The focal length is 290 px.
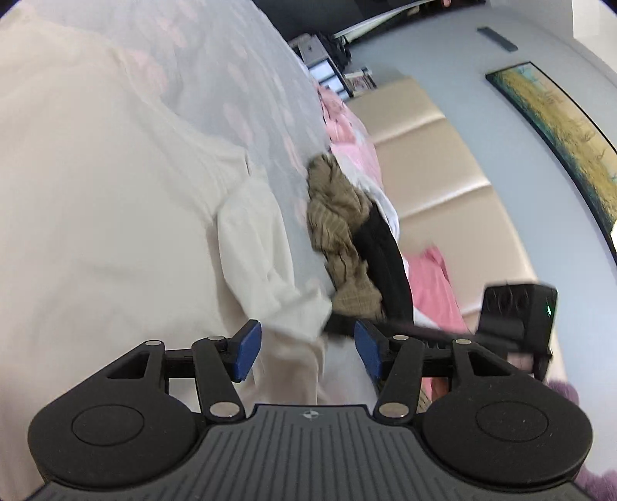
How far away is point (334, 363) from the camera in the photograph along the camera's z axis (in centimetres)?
37.6

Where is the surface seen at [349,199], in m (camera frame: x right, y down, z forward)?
(0.075, -0.112, 0.534)

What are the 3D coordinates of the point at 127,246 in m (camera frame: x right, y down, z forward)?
(-0.121, -0.008, 0.164)

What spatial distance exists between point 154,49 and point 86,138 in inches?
7.74

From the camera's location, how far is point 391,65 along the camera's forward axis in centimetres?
171.9

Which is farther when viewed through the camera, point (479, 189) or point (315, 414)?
point (479, 189)

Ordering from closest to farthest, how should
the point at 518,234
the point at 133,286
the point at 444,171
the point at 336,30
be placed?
the point at 133,286 < the point at 518,234 < the point at 444,171 < the point at 336,30

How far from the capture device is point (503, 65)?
1244 millimetres

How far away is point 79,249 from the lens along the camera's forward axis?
129 millimetres

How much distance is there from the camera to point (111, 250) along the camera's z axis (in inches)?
5.96

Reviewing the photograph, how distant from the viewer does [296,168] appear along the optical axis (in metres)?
0.54

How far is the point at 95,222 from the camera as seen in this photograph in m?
0.14

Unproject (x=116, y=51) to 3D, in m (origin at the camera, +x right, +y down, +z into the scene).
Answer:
(-0.195, -0.209, 0.183)

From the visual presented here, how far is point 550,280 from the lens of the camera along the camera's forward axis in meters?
0.85

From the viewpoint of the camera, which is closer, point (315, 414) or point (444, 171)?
point (315, 414)

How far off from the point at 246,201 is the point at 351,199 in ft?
0.98

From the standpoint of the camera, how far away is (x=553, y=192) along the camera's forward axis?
36.66 inches

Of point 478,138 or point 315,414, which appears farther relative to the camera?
point 478,138

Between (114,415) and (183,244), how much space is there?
18.0 cm

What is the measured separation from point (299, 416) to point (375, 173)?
121.1 cm

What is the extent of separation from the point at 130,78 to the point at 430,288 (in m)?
0.87

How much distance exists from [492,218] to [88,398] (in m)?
1.25

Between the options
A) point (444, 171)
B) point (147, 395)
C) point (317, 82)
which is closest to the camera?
point (147, 395)
